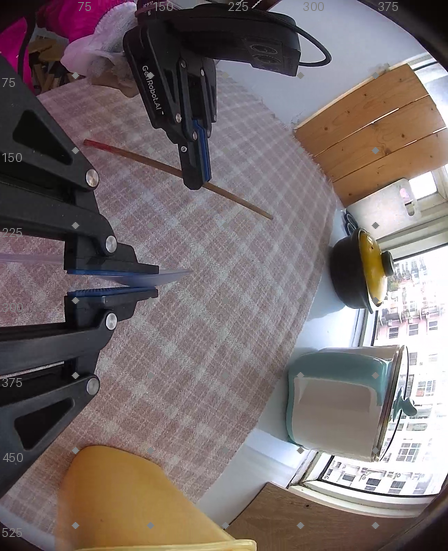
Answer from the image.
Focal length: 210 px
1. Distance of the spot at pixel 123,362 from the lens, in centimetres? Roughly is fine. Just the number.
16
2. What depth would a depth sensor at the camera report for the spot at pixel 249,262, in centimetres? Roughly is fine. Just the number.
26
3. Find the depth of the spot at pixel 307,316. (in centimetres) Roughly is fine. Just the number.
30
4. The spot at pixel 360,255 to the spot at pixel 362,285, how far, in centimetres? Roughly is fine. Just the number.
5
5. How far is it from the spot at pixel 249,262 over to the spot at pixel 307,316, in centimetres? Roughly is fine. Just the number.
14
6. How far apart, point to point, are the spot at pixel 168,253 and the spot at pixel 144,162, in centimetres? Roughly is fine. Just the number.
11
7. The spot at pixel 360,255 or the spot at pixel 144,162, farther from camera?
spot at pixel 360,255
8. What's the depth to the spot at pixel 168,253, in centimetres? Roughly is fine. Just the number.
21
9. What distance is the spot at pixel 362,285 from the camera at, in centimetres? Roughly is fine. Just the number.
30
